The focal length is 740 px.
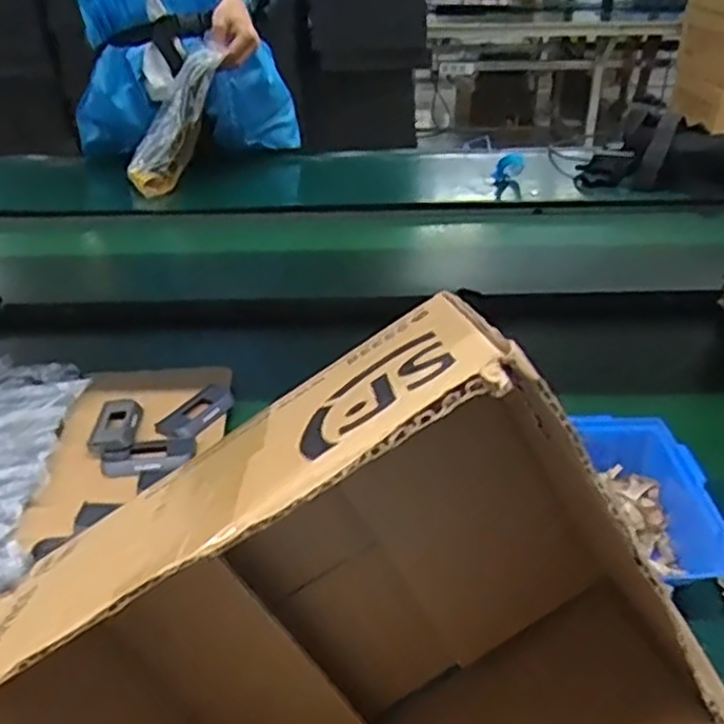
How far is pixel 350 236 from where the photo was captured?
3.936ft

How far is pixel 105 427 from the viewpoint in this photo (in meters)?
0.629

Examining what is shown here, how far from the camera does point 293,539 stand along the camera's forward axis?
29.6 centimetres

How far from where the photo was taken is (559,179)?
142.0 centimetres

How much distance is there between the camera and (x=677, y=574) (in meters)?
0.491

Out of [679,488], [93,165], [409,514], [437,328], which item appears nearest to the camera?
[437,328]

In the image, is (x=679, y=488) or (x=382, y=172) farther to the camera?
(x=382, y=172)

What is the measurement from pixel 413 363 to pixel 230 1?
47.25 inches

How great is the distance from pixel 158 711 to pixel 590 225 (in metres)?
0.952

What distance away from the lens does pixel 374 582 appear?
306mm

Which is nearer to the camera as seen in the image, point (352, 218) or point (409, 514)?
point (409, 514)

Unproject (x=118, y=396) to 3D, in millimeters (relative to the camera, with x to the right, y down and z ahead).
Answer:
(-223, 31, 682)

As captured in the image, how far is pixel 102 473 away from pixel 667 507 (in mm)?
433

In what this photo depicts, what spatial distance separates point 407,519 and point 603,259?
2.796ft

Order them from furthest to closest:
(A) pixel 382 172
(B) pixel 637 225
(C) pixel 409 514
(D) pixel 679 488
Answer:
(A) pixel 382 172
(B) pixel 637 225
(D) pixel 679 488
(C) pixel 409 514

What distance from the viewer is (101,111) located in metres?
1.334

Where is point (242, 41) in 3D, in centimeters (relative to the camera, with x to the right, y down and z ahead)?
(-19.6, -52.6, 122.0)

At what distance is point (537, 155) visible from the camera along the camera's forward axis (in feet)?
4.680

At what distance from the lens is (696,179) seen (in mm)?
1267

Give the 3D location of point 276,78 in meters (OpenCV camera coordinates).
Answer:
(-0.159, -0.524, 1.375)

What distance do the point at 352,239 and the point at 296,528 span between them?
936 mm

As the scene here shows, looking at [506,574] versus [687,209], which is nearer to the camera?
[506,574]

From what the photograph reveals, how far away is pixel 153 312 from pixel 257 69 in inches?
24.46
